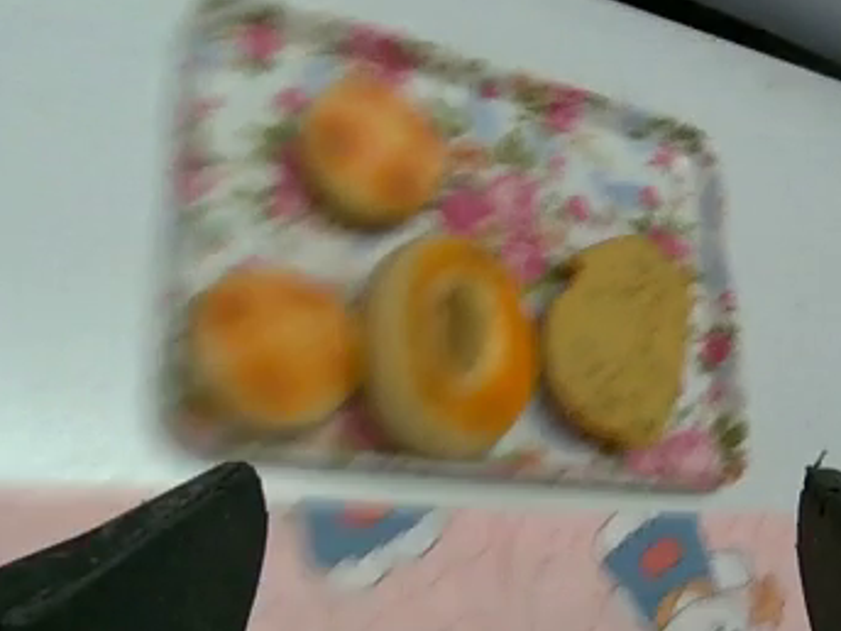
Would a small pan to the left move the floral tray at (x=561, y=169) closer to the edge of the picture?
yes
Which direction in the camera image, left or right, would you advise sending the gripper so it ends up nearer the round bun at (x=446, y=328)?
left
